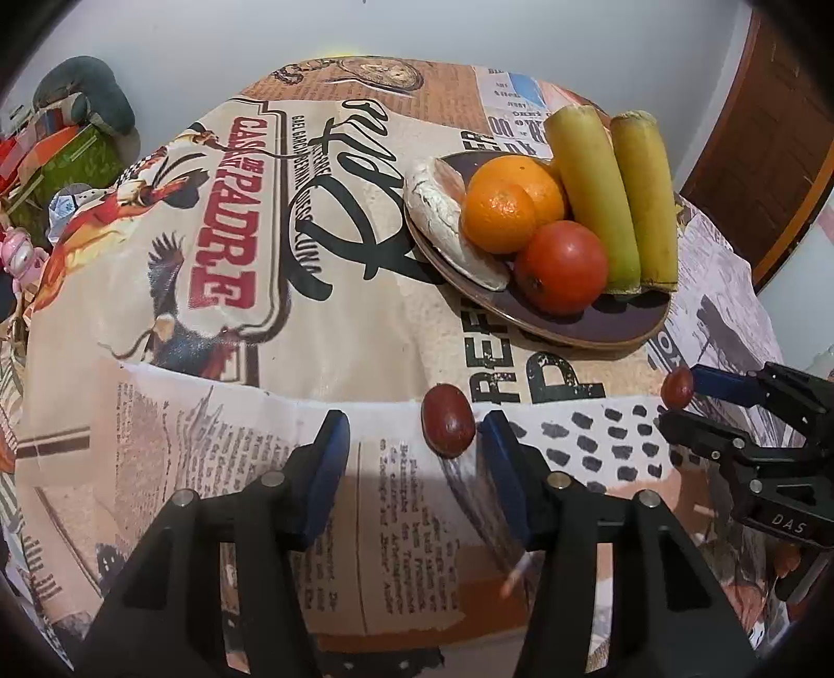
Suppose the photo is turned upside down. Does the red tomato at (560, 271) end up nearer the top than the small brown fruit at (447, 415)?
no
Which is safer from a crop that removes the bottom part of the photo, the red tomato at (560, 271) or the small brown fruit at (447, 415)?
the red tomato
